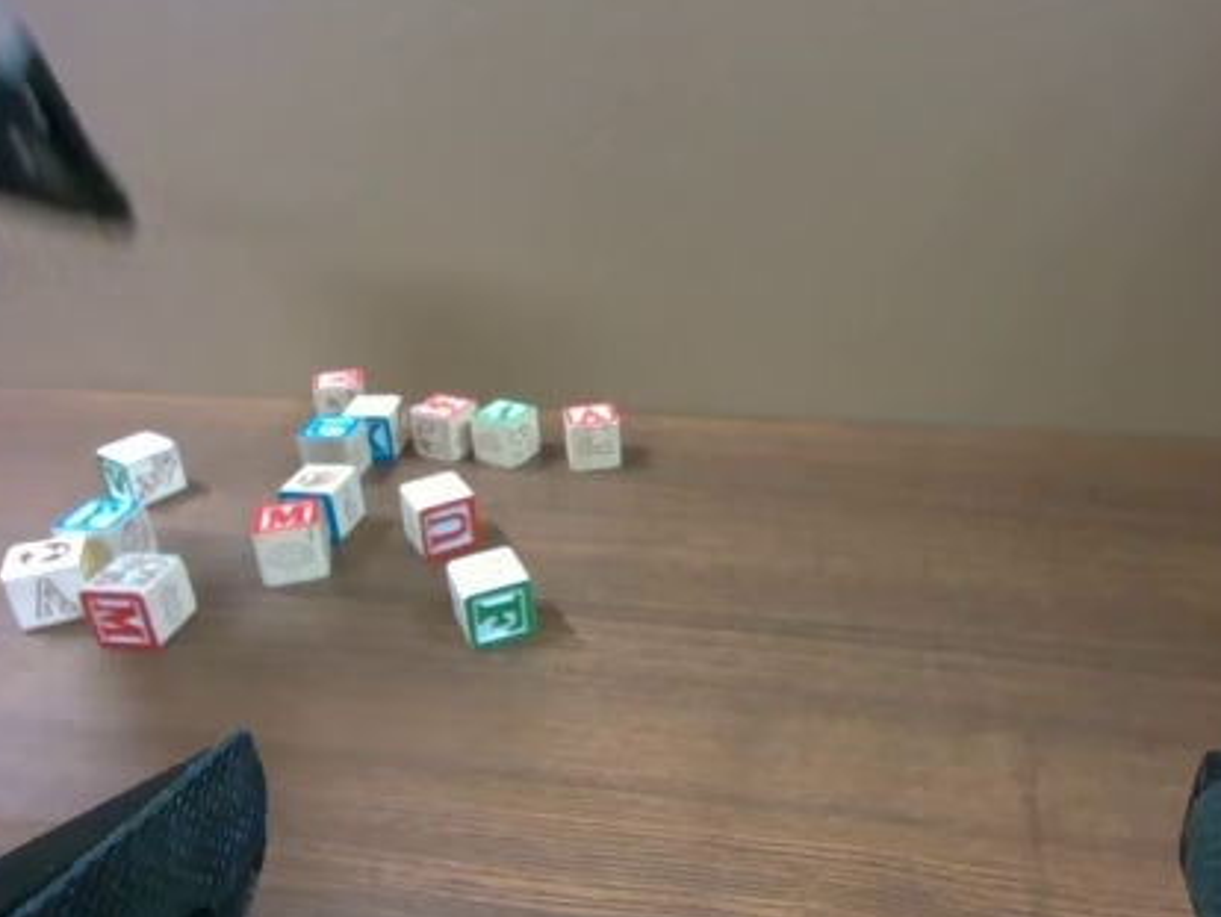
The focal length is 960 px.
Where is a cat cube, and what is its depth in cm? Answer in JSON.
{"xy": [494, 605], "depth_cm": 41.0}
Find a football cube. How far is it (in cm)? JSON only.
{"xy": [57, 564], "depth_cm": 41.9}
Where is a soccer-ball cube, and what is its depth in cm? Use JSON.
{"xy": [140, 464], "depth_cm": 52.2}
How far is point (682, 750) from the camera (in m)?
0.360
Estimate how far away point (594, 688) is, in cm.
39.4
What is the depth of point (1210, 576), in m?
0.465
